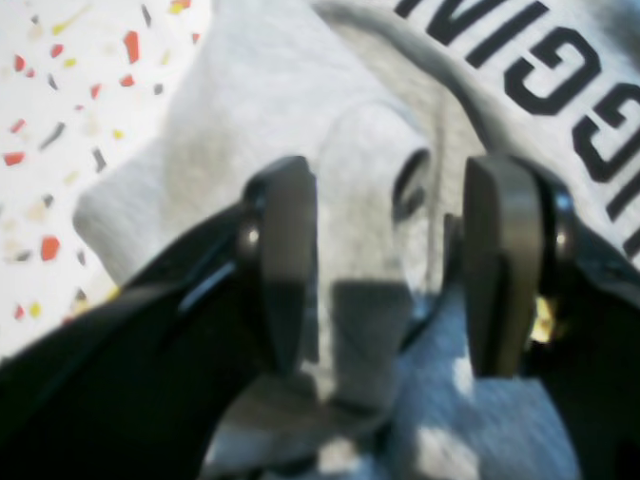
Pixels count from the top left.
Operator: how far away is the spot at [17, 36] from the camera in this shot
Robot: 31.7 cm
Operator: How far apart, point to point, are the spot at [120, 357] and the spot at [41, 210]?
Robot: 24.2 cm
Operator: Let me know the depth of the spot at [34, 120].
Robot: 29.8 cm
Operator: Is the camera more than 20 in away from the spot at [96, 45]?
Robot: no
